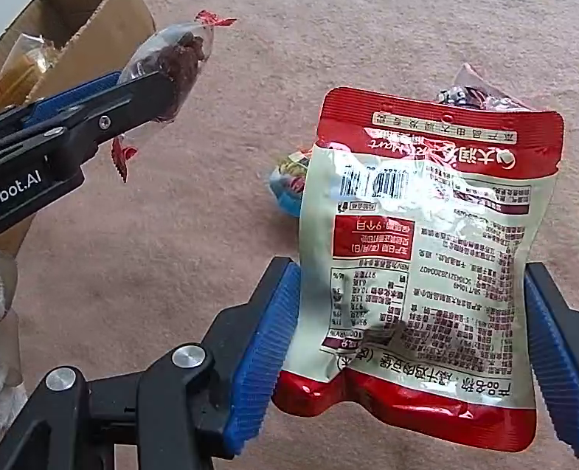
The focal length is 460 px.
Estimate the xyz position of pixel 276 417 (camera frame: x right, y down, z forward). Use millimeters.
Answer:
(-9, 81, 191)

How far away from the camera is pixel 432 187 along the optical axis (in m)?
0.121

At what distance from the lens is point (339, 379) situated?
11.1 cm

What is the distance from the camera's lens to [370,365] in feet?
0.362

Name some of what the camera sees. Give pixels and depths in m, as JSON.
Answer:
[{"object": "blue wrapped snack", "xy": [286, 189], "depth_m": 0.220}]

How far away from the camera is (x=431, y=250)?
113mm

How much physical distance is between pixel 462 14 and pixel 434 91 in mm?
72

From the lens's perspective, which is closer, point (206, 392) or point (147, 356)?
point (206, 392)

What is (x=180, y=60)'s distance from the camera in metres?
0.183

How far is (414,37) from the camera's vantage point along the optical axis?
0.258m

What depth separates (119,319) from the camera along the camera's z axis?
0.242 m

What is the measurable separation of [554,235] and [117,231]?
0.244m

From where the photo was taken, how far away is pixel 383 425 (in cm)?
17.4

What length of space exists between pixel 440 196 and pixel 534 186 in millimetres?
29

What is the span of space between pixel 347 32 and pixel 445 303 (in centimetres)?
22.9

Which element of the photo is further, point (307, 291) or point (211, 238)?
point (211, 238)

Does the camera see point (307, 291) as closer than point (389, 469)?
Yes

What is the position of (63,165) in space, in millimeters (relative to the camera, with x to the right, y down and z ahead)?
(-71, -18, 128)
